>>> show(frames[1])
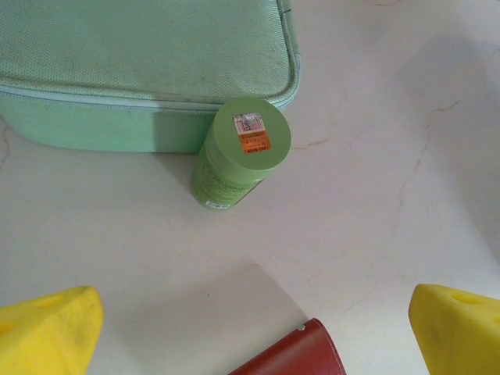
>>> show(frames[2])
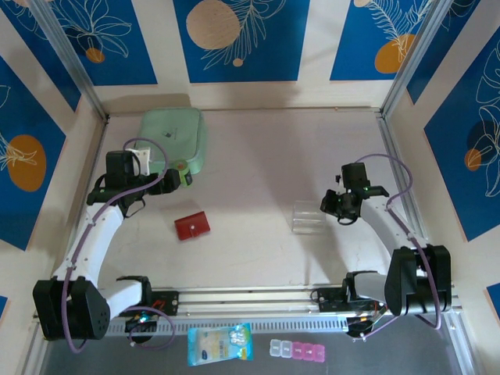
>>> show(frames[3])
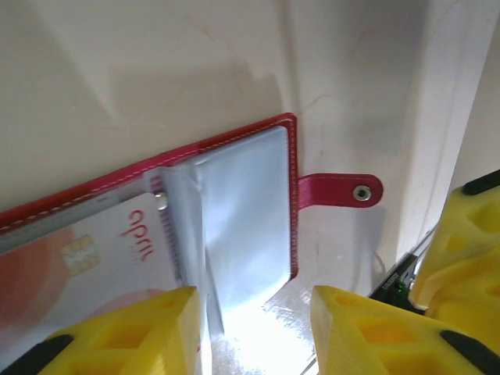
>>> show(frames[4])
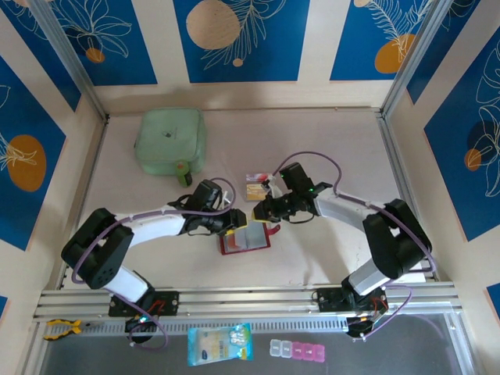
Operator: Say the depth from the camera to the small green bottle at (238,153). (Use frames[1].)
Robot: 6.8 inches.
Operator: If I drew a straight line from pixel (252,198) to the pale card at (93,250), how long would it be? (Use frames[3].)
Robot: ~2.6 inches
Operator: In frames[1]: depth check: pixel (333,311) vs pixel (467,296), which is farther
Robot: My answer is pixel (333,311).
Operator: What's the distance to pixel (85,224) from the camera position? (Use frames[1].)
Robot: 9.3 inches or so.
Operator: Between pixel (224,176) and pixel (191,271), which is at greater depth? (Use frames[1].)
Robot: Pixel (191,271) sits farther back.
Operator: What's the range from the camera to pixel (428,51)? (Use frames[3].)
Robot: Estimated at 10.8 inches.
